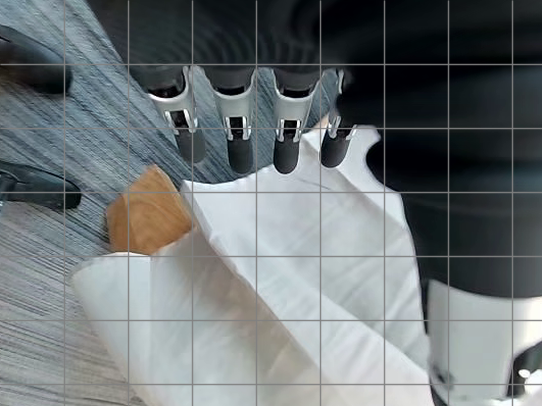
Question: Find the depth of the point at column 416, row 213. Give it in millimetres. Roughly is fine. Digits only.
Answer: 65

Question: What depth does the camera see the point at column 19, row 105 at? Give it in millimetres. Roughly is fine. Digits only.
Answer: 511

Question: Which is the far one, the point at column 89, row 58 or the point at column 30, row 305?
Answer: point at column 30, row 305

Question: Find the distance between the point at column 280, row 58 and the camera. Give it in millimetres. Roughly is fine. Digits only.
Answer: 73

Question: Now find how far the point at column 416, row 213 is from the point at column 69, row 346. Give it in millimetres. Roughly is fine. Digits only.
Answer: 878

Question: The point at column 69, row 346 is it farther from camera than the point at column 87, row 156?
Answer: Yes

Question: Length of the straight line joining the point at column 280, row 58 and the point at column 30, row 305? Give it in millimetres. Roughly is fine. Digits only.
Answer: 780

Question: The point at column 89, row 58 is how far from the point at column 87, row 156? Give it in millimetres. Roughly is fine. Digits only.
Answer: 165

